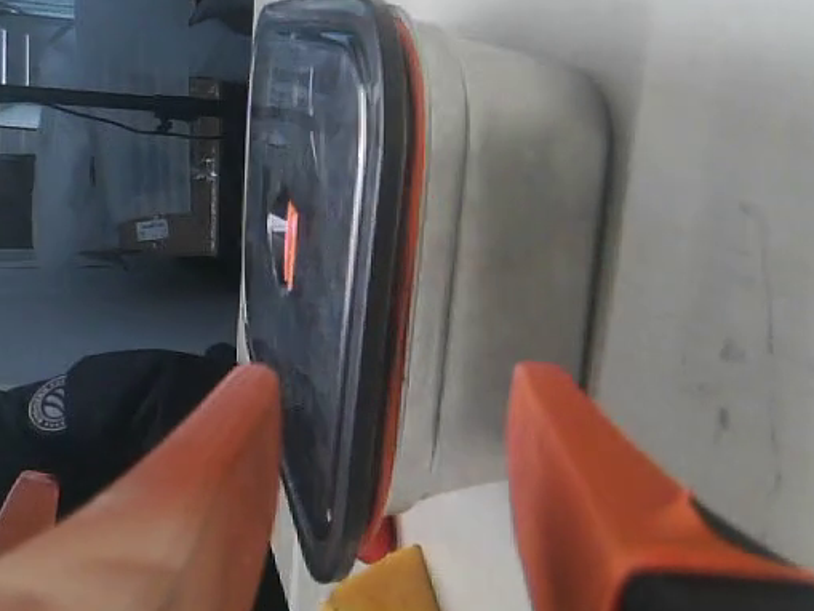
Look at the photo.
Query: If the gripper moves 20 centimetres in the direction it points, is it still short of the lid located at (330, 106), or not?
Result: no
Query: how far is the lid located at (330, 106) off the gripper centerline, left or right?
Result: 1.8 centimetres to the left
